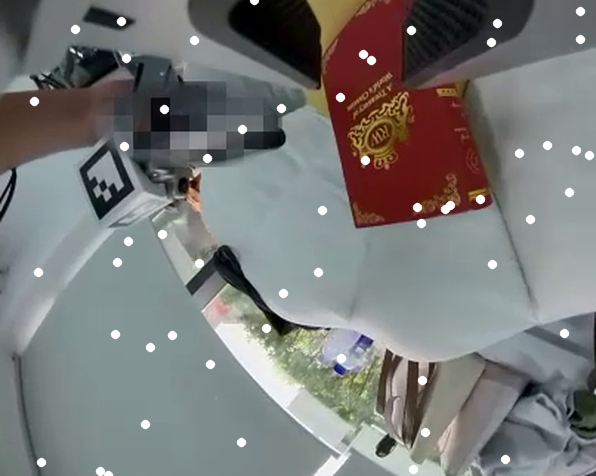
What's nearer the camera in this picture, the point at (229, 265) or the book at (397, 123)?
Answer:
The book at (397, 123).
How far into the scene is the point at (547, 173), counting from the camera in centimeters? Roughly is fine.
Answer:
10 centimeters.
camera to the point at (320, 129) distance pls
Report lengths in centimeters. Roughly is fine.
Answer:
41 centimeters.
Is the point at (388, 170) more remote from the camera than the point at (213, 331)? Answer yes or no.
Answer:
No.
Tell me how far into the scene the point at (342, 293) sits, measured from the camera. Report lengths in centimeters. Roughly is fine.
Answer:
35 centimeters.
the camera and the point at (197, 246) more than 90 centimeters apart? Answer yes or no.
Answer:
Yes.
